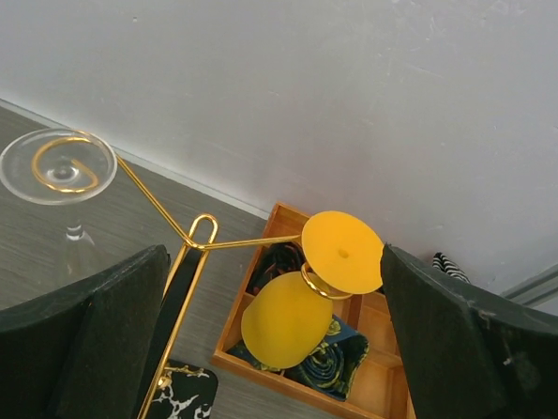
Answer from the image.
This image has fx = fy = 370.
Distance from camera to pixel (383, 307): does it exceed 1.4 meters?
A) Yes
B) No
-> B
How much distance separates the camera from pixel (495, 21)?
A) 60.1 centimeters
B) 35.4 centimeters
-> B
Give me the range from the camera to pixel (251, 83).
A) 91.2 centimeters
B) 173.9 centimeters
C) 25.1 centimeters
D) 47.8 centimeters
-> D
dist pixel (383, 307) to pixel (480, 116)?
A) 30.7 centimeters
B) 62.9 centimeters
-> A
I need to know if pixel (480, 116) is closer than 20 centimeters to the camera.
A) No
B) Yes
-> A
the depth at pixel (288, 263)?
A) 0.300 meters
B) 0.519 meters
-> B
